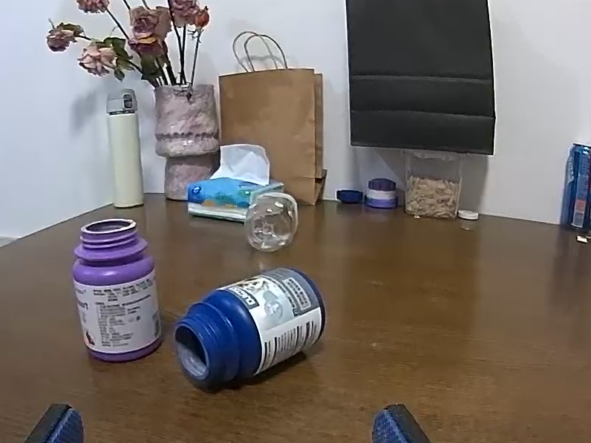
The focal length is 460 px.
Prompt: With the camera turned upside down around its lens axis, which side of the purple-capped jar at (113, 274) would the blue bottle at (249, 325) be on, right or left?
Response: left

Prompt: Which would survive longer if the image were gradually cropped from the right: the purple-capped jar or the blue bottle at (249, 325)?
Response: the purple-capped jar

